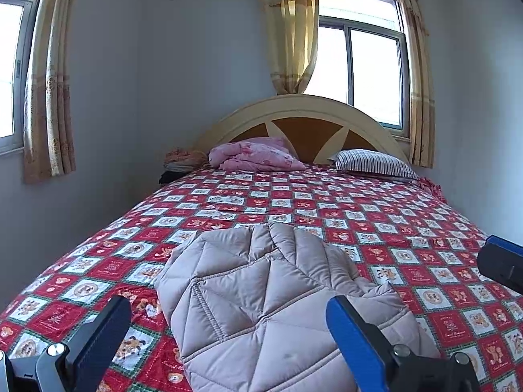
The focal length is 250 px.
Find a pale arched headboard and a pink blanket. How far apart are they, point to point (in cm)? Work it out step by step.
Pale arched headboard: at (320, 127), depth: about 170.8 cm
Pink blanket: at (248, 156), depth: about 148.8 cm
Difference across the image: about 67.0 cm
Depth difference = 170.8 - 148.8 = 22.0 cm
Straight-line distance = sqrt(difference across the image^2 + depth difference^2) = sqrt(67.0^2 + 22.0^2) = 70.5 cm
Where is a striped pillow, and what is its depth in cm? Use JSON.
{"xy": [364, 161], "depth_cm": 141.1}
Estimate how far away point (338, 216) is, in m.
0.81
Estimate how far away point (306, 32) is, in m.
1.42
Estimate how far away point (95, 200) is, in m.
1.60
